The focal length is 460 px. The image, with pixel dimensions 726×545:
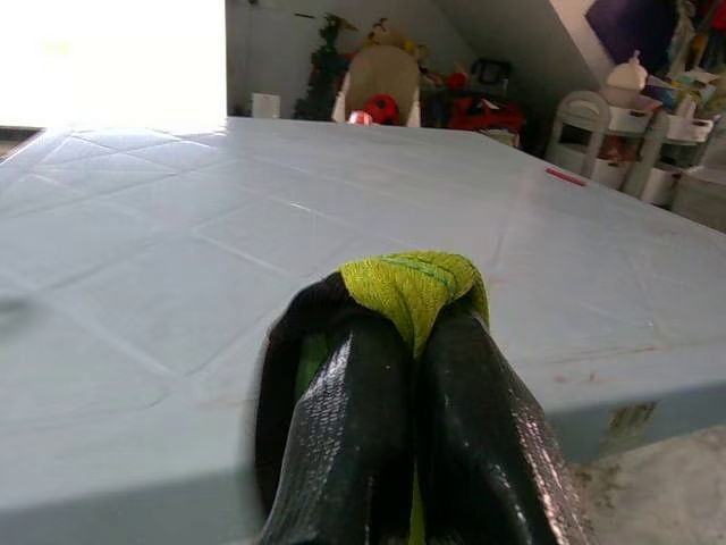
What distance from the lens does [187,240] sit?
309mm

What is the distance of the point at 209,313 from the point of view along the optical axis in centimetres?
23.2

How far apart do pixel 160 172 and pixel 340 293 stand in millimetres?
426

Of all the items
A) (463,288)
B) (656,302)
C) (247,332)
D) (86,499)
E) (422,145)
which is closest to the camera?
(463,288)

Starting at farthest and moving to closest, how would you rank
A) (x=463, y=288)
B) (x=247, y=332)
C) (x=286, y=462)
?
1. (x=247, y=332)
2. (x=463, y=288)
3. (x=286, y=462)

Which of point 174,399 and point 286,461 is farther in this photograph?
point 174,399

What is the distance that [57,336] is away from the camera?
0.659ft

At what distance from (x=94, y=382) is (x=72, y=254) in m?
0.126

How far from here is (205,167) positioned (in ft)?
1.570

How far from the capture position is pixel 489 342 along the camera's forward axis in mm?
72

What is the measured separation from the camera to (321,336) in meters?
0.082

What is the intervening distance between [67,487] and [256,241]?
0.664 feet

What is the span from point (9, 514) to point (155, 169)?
1.223 feet

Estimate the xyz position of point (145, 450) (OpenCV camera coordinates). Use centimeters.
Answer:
(-7.6, 6.1, 15.4)

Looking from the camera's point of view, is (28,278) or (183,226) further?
(183,226)

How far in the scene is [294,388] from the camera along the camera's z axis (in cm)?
9.1

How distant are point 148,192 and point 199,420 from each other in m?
0.277

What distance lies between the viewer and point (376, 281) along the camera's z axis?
79 millimetres

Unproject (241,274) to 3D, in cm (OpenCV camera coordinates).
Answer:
(-7.7, 0.3, 27.5)

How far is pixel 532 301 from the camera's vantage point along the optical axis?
296mm

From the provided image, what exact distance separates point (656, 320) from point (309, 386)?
0.299m

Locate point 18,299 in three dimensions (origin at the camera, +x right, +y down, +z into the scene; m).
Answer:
(-0.172, 0.014, 0.222)

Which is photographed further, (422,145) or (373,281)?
(422,145)
